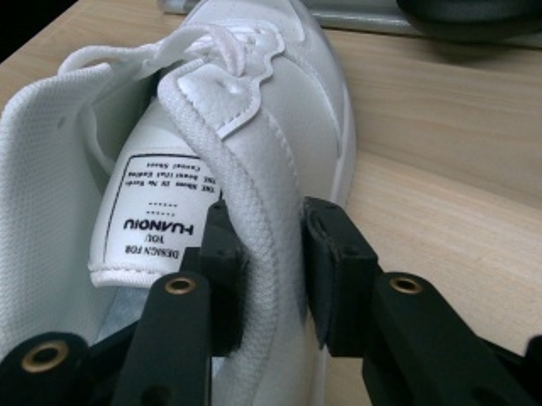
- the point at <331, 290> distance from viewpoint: 7 cm
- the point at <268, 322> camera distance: 8 cm
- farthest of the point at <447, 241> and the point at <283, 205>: The point at <447, 241>
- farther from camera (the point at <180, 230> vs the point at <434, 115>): The point at <434, 115>
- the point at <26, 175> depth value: 9 cm
